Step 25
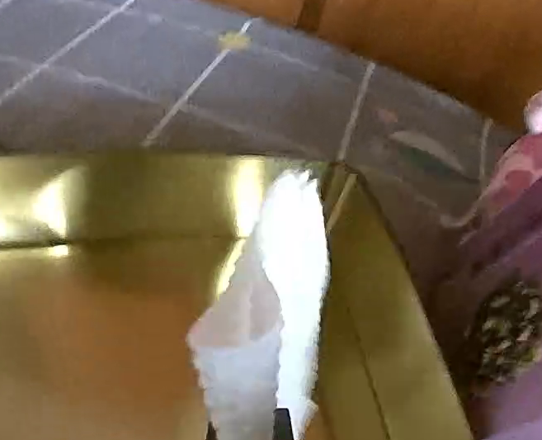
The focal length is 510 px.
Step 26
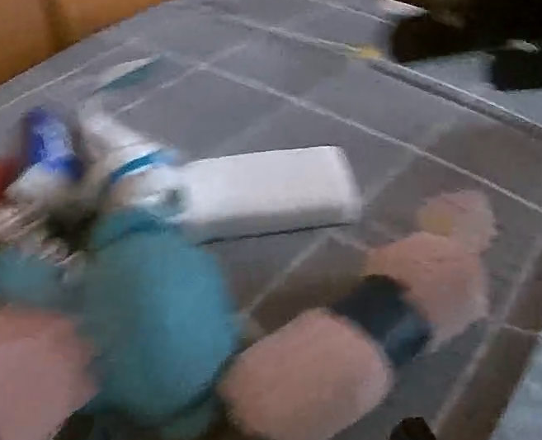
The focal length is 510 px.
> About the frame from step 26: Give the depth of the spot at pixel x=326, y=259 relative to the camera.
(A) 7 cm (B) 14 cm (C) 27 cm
C
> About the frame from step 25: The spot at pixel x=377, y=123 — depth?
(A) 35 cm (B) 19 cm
A
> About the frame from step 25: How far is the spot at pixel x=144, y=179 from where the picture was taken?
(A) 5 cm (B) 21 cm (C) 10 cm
B
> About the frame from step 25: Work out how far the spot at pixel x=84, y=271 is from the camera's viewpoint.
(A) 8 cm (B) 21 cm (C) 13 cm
B
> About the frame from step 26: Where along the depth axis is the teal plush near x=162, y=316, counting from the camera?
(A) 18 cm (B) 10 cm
A
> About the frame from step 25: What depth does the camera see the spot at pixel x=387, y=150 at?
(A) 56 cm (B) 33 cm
B
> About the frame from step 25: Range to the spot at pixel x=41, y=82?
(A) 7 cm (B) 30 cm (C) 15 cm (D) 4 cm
B
